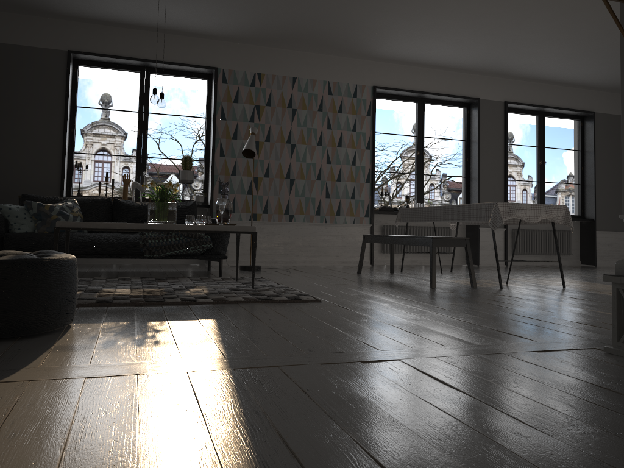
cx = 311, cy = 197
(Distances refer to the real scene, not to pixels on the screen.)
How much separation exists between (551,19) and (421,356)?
18.0ft

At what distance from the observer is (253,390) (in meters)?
1.62

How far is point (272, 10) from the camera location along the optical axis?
6.18m

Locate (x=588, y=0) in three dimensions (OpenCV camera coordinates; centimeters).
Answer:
(294, -209, 573)

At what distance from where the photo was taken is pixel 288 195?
292 inches

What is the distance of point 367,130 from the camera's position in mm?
7843

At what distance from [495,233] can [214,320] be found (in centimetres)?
656

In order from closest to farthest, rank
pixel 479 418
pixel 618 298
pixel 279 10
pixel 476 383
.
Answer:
1. pixel 479 418
2. pixel 476 383
3. pixel 618 298
4. pixel 279 10

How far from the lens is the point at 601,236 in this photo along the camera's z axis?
29.9 feet

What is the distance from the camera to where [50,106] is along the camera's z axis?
21.4 feet

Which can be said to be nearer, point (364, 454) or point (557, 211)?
point (364, 454)

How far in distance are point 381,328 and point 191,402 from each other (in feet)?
4.61

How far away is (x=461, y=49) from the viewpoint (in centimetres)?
733

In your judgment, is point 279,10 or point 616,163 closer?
point 279,10

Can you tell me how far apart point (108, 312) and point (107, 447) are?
6.51 ft

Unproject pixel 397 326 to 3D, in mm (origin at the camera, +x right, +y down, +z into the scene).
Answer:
(436, 663, 2766)

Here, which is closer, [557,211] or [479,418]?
[479,418]

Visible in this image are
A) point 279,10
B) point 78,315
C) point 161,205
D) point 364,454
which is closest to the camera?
point 364,454

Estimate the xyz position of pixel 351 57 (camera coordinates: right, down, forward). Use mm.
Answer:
(577, -2017, 7792)

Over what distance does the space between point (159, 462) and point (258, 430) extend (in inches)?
10.5

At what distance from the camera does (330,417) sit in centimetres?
140

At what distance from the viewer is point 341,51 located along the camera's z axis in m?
7.54

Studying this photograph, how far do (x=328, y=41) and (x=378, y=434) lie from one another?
6421mm
